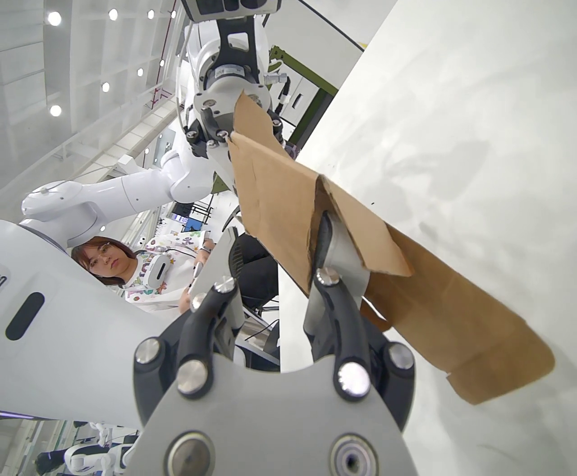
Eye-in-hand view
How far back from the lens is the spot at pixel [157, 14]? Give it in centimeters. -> I'd say 470.5 centimeters.
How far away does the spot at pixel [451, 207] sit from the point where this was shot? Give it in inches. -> About 8.1 inches.
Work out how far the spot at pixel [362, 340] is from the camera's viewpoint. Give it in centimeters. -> About 6.8 centimeters from the camera.
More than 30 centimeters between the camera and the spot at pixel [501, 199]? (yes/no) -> No.
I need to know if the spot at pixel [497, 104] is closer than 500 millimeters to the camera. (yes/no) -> Yes.
